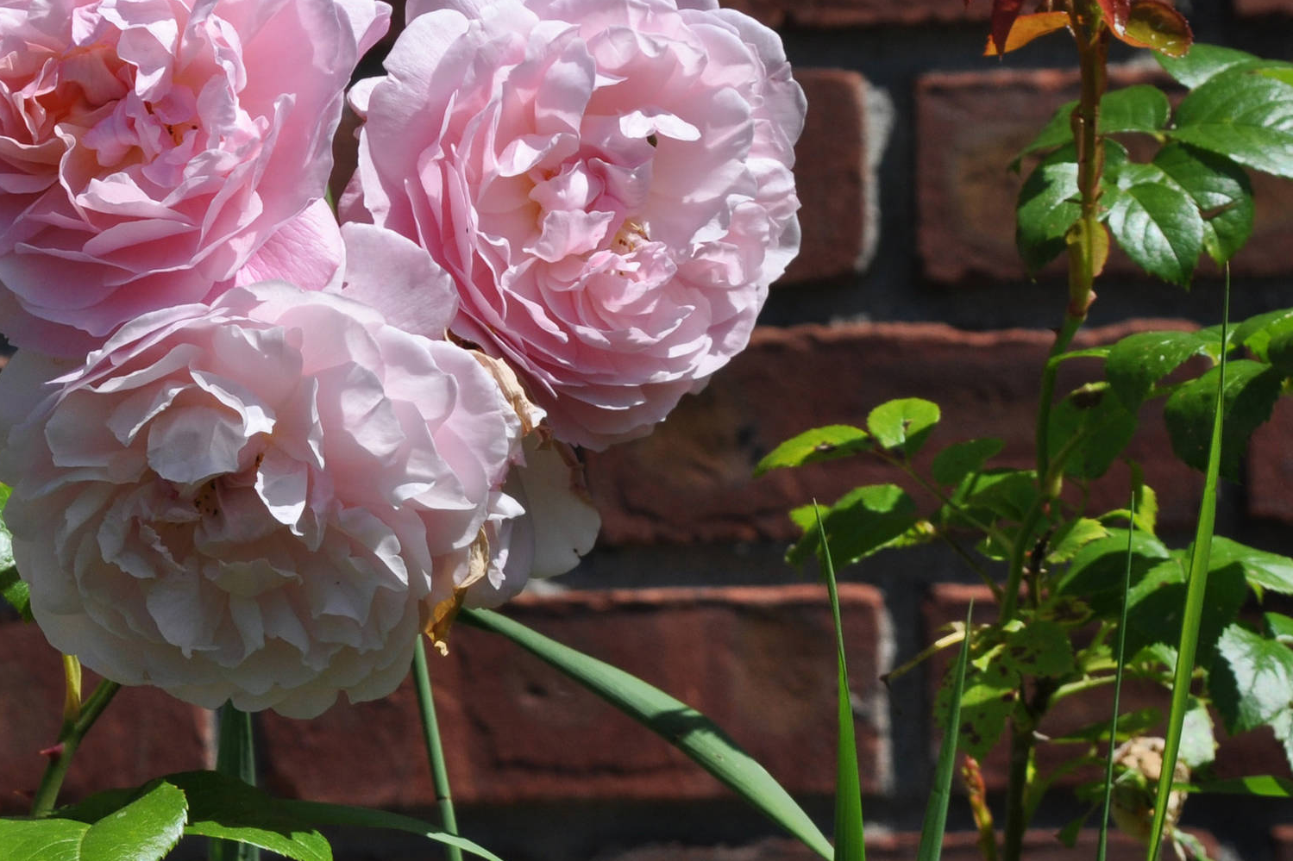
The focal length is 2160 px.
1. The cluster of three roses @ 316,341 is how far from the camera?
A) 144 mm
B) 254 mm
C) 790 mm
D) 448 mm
D
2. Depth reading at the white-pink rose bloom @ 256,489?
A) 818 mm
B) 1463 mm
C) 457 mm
C
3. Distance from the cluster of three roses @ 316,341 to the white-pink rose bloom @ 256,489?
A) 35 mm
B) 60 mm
A
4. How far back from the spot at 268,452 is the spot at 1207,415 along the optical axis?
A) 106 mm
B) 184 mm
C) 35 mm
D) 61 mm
A
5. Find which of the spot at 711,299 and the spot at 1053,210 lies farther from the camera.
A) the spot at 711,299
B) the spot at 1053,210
B
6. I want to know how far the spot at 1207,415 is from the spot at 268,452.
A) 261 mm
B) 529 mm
A
